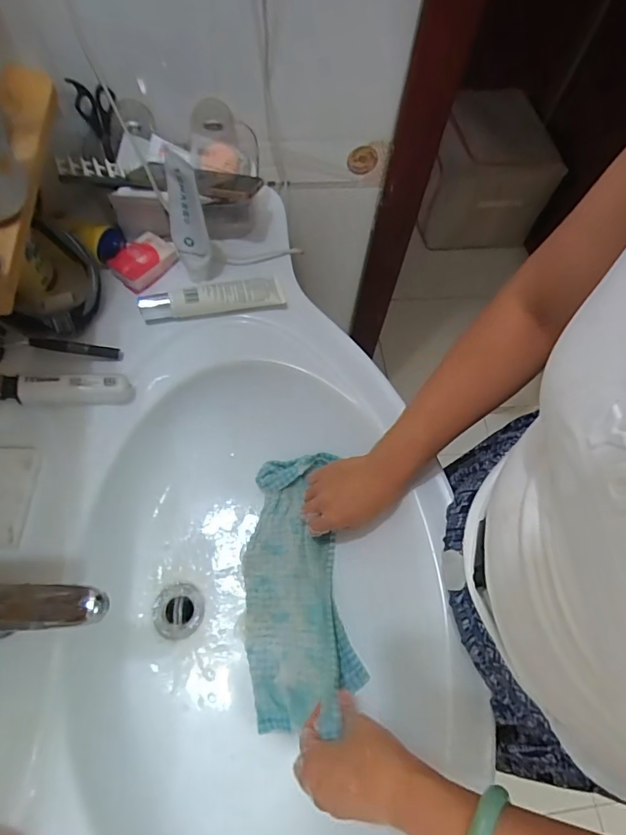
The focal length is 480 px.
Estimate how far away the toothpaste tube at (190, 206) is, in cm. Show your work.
Edges: (167, 147), (199, 282)
True size ≈ 16.9 cm
Size in the image = √((199 - 167)² + (282 - 147)²) = 139 px
Depth = focal length · true size / size in the image = 480 · 16.9 / 139 = 58.4 cm
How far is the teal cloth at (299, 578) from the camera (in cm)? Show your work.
Edges: (279, 461), (321, 737)
True size ≈ 32.3 cm
Size in the image = √((321 - 279)² + (737 - 461)²) = 279 px
Depth = focal length · true size / size in the image = 480 · 32.3 / 279 = 55.6 cm
